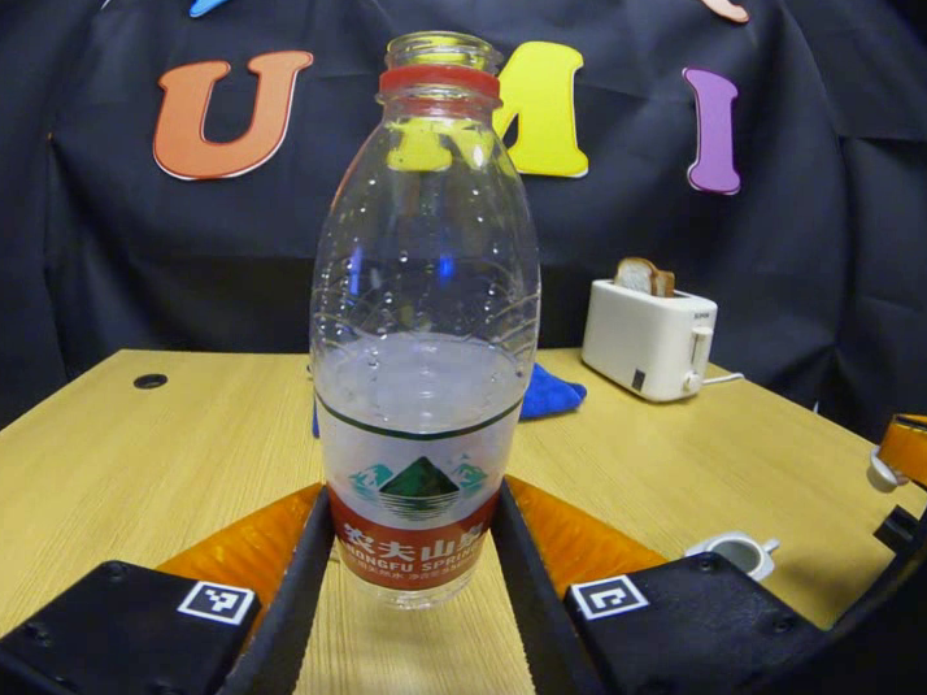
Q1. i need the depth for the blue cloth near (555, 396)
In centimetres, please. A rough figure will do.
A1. Somewhere near 48 cm.

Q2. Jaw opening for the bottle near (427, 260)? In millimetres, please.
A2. 56 mm

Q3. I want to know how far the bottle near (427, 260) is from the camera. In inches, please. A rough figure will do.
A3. Approximately 3 in.

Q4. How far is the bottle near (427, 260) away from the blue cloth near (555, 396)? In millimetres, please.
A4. Around 442 mm.

